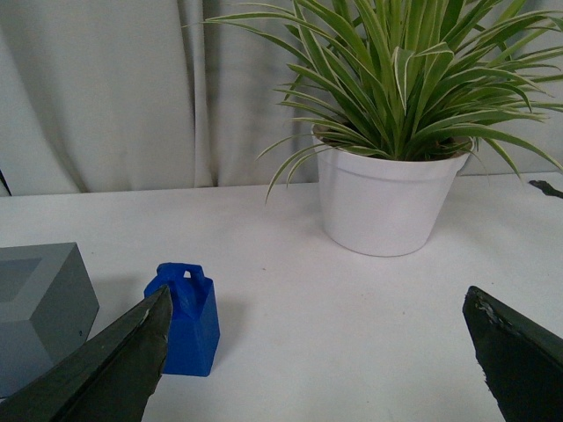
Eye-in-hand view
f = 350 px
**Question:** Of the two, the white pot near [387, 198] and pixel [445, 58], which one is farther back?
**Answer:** The white pot near [387, 198] is the farther one.

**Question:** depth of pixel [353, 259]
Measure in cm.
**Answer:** 42.1 centimetres, roughly.

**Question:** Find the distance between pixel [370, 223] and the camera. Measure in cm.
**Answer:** The camera is 39.7 centimetres from pixel [370, 223].

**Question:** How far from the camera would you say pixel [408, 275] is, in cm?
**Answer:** Estimated at 39.5 centimetres.

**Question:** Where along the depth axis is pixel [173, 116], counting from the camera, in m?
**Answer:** Estimated at 0.500 metres.

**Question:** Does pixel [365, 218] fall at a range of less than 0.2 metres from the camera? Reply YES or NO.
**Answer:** NO

